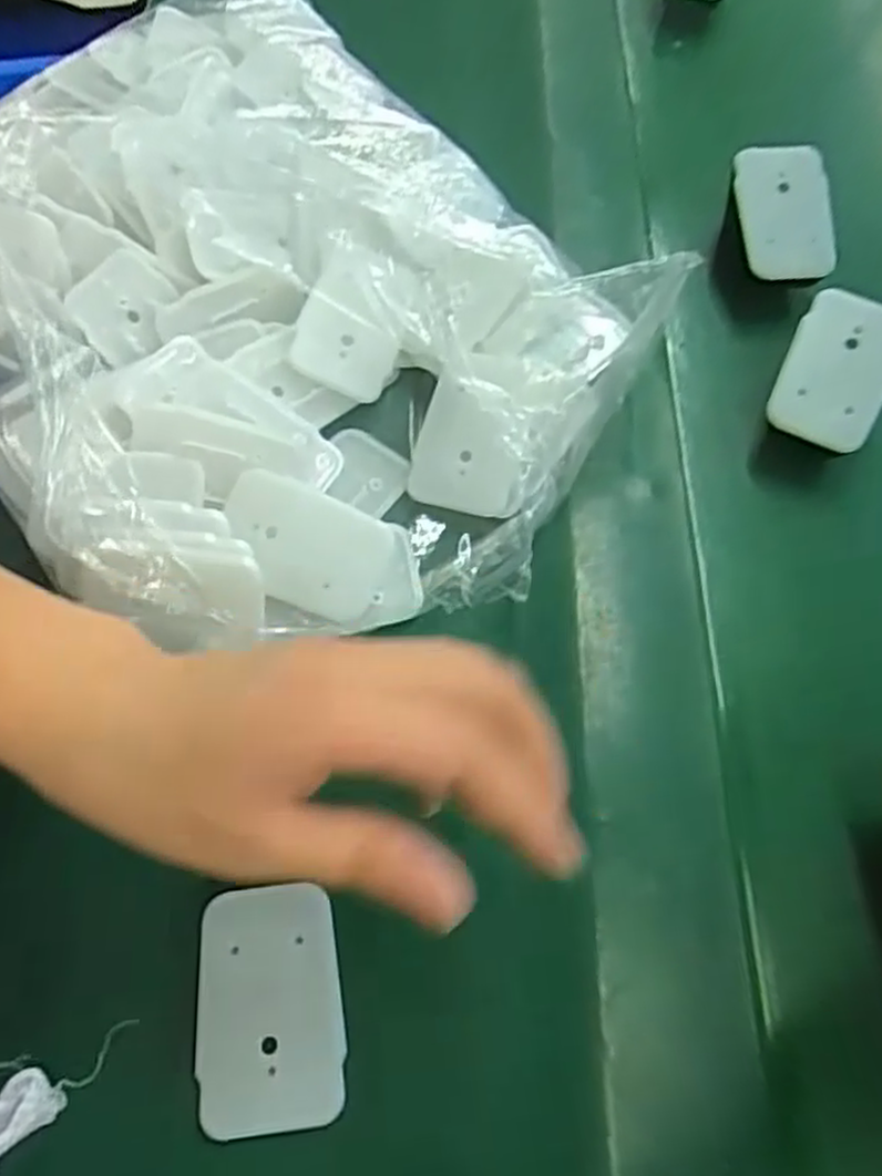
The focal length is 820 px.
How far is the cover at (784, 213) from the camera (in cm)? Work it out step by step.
Edges: (785, 145), (785, 281)
True span ~ 6.4 cm
Apparent span = 281 - 145 = 136 px
Depth = focal length * true span / apparent span = 820 * 6.4 / 136 = 38.6 cm
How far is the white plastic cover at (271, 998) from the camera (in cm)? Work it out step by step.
Edges: (257, 887), (276, 1135)
True span ~ 7.9 cm
Apparent span = sqrt((276 - 257)**2 + (1135 - 887)**2) = 249 px
Depth = focal length * true span / apparent span = 820 * 7.9 / 249 = 26.0 cm
